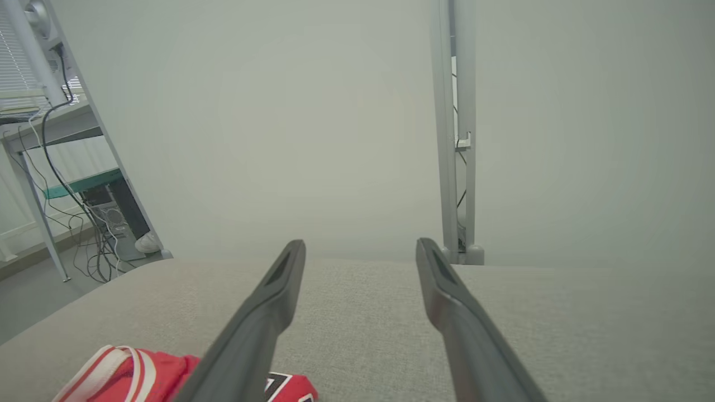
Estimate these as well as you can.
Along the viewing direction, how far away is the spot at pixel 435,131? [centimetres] About 56.6 centimetres from the camera.
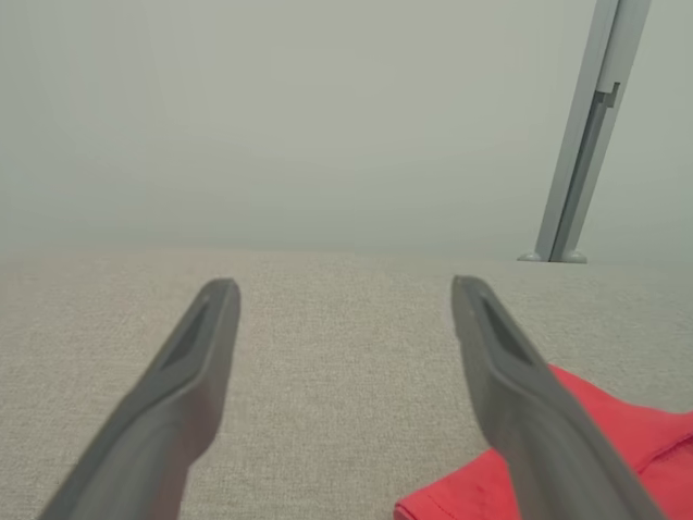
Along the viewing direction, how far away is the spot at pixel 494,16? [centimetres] About 66.9 centimetres from the camera.
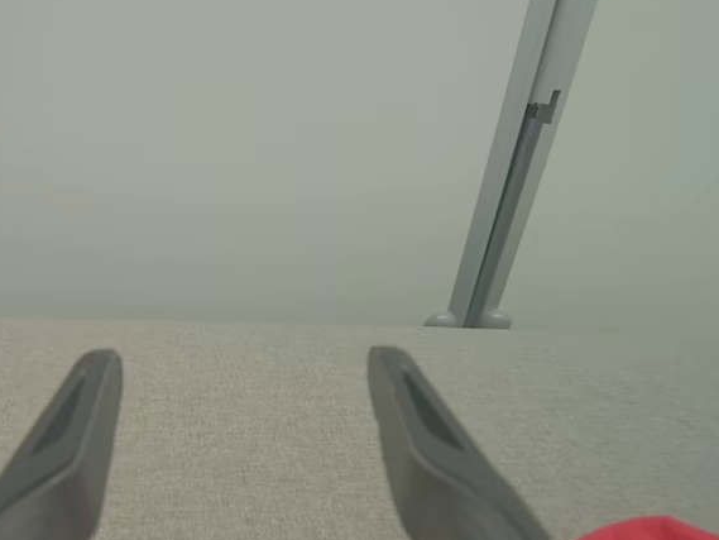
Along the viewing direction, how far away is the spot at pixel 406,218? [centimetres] About 71.2 centimetres from the camera.
